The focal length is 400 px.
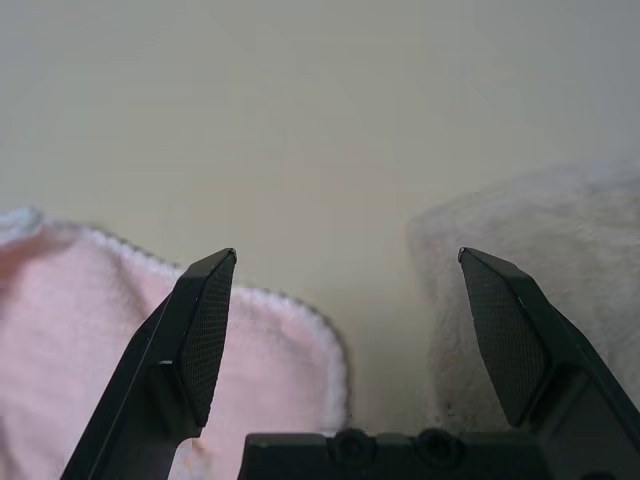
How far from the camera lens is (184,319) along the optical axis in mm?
90

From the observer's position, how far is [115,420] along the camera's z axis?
68 mm
